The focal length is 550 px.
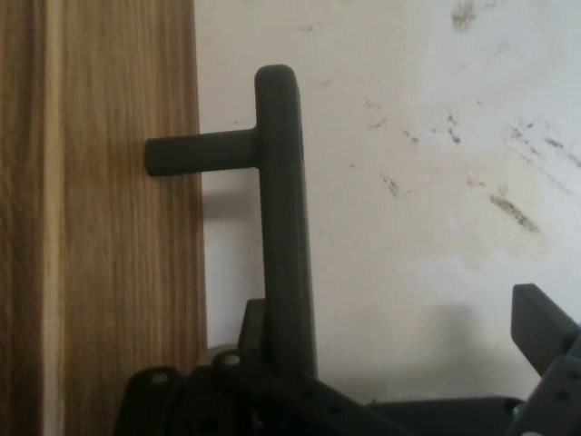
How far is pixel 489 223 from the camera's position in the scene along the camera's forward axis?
0.238 metres

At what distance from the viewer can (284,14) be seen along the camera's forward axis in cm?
26.9

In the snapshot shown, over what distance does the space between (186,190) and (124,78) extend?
0.210 ft

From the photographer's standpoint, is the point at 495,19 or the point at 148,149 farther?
the point at 495,19

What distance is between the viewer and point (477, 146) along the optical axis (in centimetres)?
24.4

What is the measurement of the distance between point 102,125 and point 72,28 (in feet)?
0.092

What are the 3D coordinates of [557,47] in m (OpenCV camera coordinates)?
(0.118, -0.075, 0.245)

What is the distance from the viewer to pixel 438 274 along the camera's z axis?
23.8 centimetres

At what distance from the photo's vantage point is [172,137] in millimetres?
197

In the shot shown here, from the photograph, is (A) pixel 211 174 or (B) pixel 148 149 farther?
(A) pixel 211 174

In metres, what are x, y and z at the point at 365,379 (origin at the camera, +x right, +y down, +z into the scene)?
(0.032, 0.069, 0.236)

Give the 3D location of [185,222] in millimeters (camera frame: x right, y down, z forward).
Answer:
(-45, 2, 234)

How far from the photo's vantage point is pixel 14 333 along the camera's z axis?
0.127 meters

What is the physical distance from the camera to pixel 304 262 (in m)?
0.179

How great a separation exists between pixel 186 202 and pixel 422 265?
0.106 meters

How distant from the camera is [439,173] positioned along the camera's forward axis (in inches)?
9.64

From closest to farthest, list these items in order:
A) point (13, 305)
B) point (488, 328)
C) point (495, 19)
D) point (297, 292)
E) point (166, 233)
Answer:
point (13, 305), point (297, 292), point (166, 233), point (488, 328), point (495, 19)

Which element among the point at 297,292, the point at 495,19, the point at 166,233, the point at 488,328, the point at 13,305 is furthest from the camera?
the point at 495,19

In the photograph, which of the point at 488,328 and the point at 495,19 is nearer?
the point at 488,328

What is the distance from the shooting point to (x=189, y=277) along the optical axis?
23.2 cm

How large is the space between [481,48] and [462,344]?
0.132m

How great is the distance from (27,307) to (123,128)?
72 millimetres
